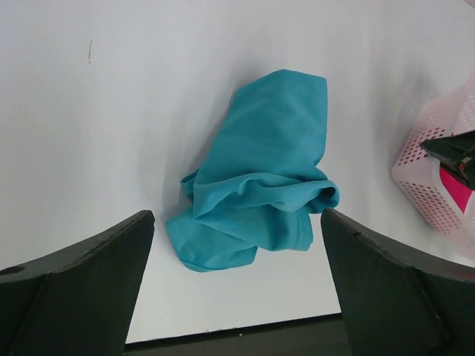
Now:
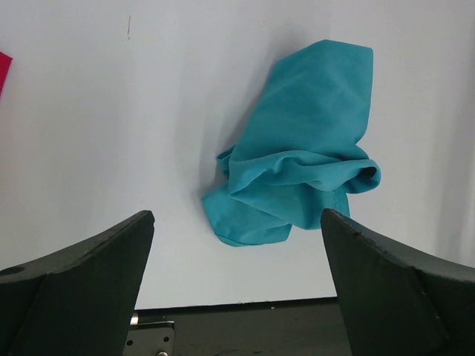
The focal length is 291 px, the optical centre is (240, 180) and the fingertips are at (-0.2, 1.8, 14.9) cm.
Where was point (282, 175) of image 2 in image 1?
[246, 197]
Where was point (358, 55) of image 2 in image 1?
[313, 83]
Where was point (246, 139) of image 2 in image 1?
[210, 163]
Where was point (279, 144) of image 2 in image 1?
[242, 167]
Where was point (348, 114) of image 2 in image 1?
[307, 138]
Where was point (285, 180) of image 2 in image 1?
[249, 202]
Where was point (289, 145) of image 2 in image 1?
[252, 168]
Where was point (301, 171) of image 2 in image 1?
[265, 193]
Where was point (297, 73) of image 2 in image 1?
[258, 99]
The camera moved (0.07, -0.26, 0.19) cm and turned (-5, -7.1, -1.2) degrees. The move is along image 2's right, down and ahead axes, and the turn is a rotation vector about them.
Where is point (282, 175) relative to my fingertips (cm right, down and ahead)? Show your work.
Match in image 1: (246, 197)
Lens distortion: small
Corrected for the turn = (246, 197) rotated by (5, 7.1, 1.2) degrees = (282, 172)
Disparity in y = 172 - 175 = -3 px, too small to triangulate
Estimated depth: about 29.3 cm
Right of the camera = (x - centre x) * depth / focal length = (282 - 240) * 29.3 / 291 = 4.2 cm
Down from the camera = (y - centre y) * depth / focal length = (175 - 180) * 29.3 / 291 = -0.5 cm
From the fingertips = (right, down, depth) - fingertips = (4.2, -0.5, 29.3) - (-0.2, 1.8, 14.9) = (4.4, -2.3, 14.4) cm
Between the fingers? no
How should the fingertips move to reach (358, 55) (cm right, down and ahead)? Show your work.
Match in image 1: (313, 83)
Lens distortion: small
Corrected for the turn = (313, 83) rotated by (5, 7.1, 1.2) degrees = (359, 51)
Disparity in y = 51 - 55 = -4 px, too small to triangulate
Estimated depth: about 30.8 cm
Right of the camera: about 12.6 cm
Down from the camera: about -13.4 cm
From the fingertips = (right, down, depth) - fingertips = (12.6, -13.4, 30.8) - (-0.2, 1.8, 14.9) = (12.8, -15.2, 15.9) cm
Between the fingers? no
